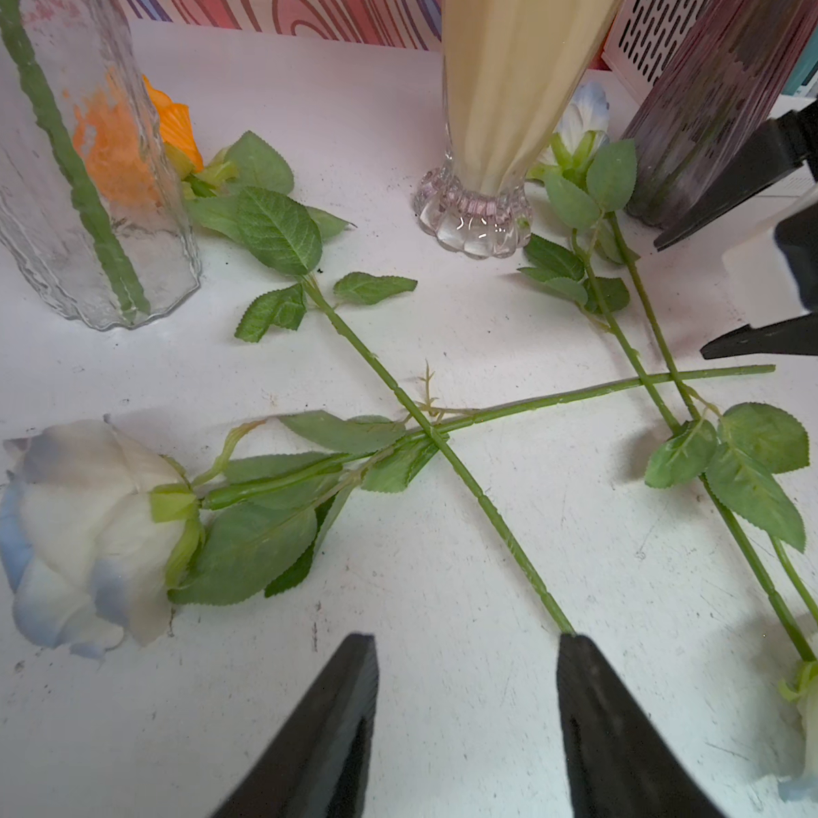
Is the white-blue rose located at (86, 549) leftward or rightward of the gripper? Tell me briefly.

Should be left.

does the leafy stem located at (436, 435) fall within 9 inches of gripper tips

yes

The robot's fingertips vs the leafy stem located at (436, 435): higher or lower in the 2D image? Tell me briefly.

In the 2D image, the robot's fingertips appear lower than the leafy stem located at (436, 435).

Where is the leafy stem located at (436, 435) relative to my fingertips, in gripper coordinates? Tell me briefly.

Shift 0.5 inches left, 1.3 inches down and 5.6 inches forward.

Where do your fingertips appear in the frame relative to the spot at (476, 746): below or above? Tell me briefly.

The fingertips appear above the spot at (476, 746) in the frame.

